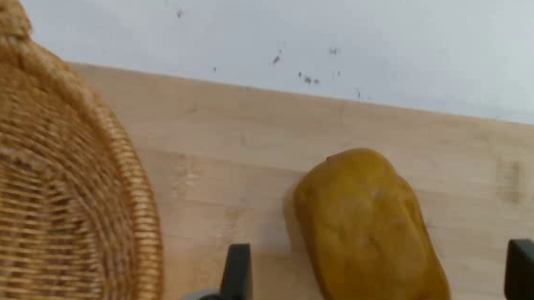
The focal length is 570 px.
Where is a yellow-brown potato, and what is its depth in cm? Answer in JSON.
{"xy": [373, 248], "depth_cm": 24.7}
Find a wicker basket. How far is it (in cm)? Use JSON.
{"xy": [52, 220], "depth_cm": 30.5}
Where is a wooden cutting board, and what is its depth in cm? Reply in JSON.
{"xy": [222, 152], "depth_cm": 31.4}
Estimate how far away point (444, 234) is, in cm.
29.4
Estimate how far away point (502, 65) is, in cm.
34.1
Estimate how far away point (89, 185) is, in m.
0.30
